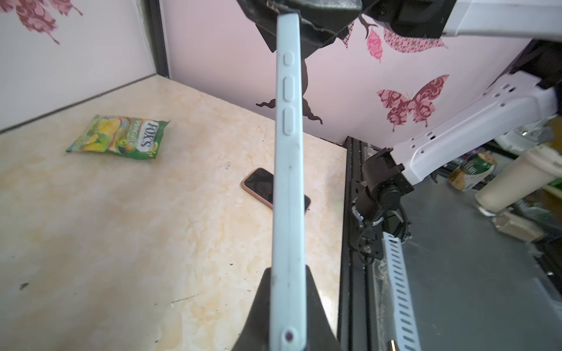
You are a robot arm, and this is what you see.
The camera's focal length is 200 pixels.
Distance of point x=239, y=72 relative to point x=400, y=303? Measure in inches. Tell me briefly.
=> 28.5 in
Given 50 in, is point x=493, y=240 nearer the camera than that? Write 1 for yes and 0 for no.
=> 1
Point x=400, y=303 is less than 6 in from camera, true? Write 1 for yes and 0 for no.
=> 0
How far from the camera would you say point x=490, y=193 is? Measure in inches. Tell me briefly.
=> 22.6 in, roughly.
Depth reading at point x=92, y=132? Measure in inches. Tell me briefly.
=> 15.9 in, roughly.
